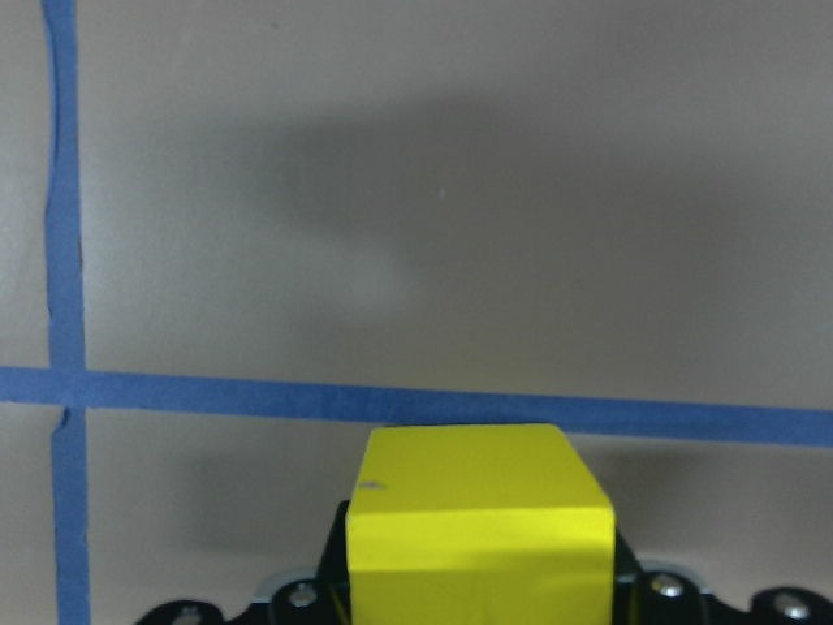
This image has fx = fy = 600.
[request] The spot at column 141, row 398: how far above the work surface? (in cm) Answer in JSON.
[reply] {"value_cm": 0.0}
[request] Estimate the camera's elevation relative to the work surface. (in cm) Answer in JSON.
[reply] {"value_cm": 15.8}
